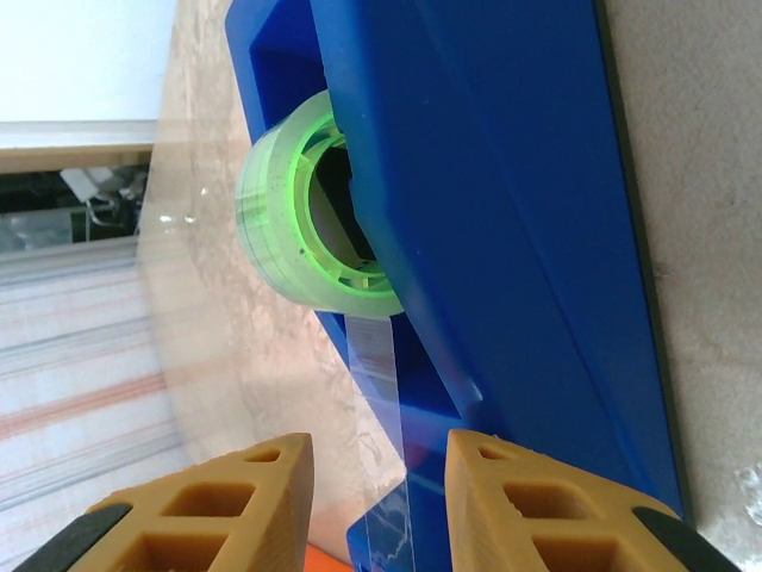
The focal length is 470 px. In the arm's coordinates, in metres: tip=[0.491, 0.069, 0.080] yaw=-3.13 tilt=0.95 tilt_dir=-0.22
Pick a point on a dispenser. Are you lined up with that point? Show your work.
Dispenser: pixel (512, 203)
Where the gripper would land if lowered straight down: (432, 429)
Error right in the picture ≈ 0.012 m
Error up in the picture ≈ 0.049 m
Picture right, in the arm's axes = (cos(yaw), sin(yaw)) = (cos(-3.13), sin(-3.13)) = (-1.000, -0.012)
Picture up, in the arm's axes = (-sin(yaw), cos(yaw)) = (0.012, -1.000)
Move = error right × picture right + error up × picture up = 0.012 × (-1.000, -0.012) + 0.049 × (0.012, -1.000) = (-0.011, -0.049) m
Goal = tip + move = (0.491, 0.069) + (-0.011, -0.049) = (0.480, 0.020) m
Distance to move = √((-0.011)² + (-0.049)²) = 0.050 m
Lined up (within 0.02 m)? 0.050 ≥ 0.02, so no
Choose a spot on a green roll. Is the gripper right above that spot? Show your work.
Green roll: pixel (298, 216)
Where the gripper would land if lowered straight down: (432, 429)
Error right in the picture ≈ -0.006 m
Error up in the picture ≈ 0.048 m
Picture right, in the arm's axes = (cos(yaw), sin(yaw)) = (cos(-3.13), sin(-3.13)) = (-1.000, -0.012)
Picture up, in the arm's axes = (-sin(yaw), cos(yaw)) = (0.012, -1.000)
Move = error right × picture right + error up × picture up = -0.006 × (-1.000, -0.012) + 0.048 × (0.012, -1.000) = (0.007, -0.048) m
Goal = tip + move = (0.491, 0.069) + (0.007, -0.048) = (0.498, 0.021) m
Distance to move = √(0.007² + (-0.048)²) = 0.049 m
Lined up (within 0.02 m)? 0.049 ≥ 0.02, so no
